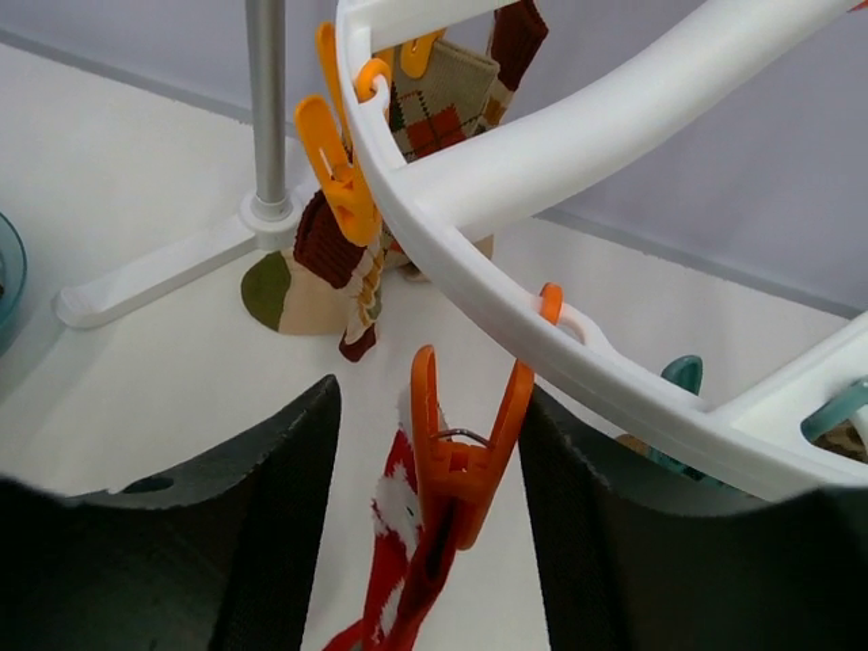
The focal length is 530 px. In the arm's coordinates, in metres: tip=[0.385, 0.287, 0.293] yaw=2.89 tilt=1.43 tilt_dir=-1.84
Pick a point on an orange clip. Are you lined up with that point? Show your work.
Orange clip: pixel (453, 471)
Spot straight below the gripper: (362, 546)
Gap right in the picture ≈ 0.006 m
Gap up in the picture ≈ -0.026 m (measured parallel to the ground, though from here the point appears above the landing spot)
Picture right, in the arm's axes = (cos(yaw), sin(yaw)) = (cos(2.89), sin(2.89)) = (-0.969, 0.249)
Picture up, in the arm's axes = (-sin(yaw), cos(yaw)) = (-0.249, -0.969)
Move = gap right × picture right + gap up × picture up = 0.006 × (-0.969, 0.249) + (-0.026) × (-0.249, -0.969) = (0.001, 0.027) m
New position = tip + move = (0.385, 0.287) + (0.001, 0.027) = (0.386, 0.314) m
Distance to move = √(0.001² + 0.027²) = 0.027 m
Lined up (within 0.02 m)? 0.027 ≥ 0.02, so no
